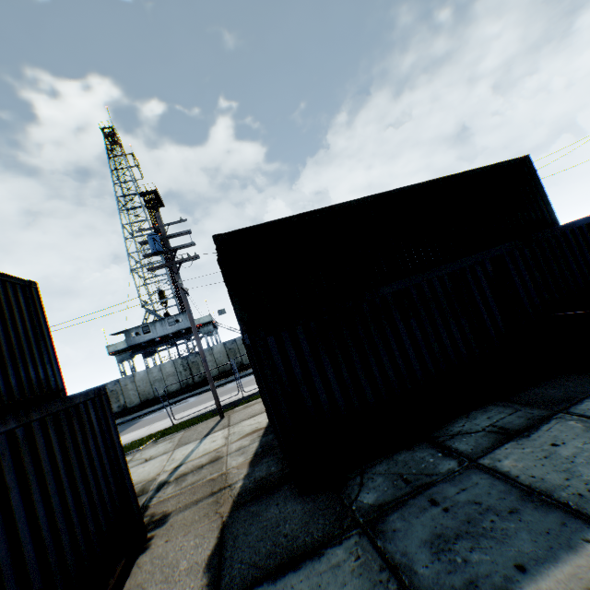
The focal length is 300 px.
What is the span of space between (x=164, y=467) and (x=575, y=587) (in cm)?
974

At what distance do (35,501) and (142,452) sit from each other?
393 inches

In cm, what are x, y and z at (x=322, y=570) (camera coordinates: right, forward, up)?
(33, 355, -332)

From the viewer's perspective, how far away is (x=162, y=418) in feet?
65.5

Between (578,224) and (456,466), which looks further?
(578,224)

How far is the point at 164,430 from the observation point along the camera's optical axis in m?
14.3

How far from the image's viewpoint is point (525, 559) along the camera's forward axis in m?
2.88

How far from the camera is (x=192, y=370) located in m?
28.5

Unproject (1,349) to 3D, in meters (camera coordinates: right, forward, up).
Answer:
(-5.65, 5.68, -1.06)

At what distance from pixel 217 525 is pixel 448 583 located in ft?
12.8

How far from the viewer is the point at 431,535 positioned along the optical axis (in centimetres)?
351

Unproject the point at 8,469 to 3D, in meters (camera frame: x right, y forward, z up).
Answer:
(-3.16, 3.25, -1.93)

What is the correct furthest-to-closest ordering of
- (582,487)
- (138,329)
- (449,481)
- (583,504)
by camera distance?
1. (138,329)
2. (449,481)
3. (582,487)
4. (583,504)

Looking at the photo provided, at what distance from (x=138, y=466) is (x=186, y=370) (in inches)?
744

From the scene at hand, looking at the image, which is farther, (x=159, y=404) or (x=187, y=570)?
(x=159, y=404)

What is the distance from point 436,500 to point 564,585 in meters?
1.55

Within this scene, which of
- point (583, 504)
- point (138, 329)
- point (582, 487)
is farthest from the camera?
point (138, 329)

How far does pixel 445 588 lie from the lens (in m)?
2.87

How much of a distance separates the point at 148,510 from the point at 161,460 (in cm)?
363

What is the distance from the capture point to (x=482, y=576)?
2.86 metres

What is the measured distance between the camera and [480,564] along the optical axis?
117 inches

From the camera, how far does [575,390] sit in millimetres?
5480
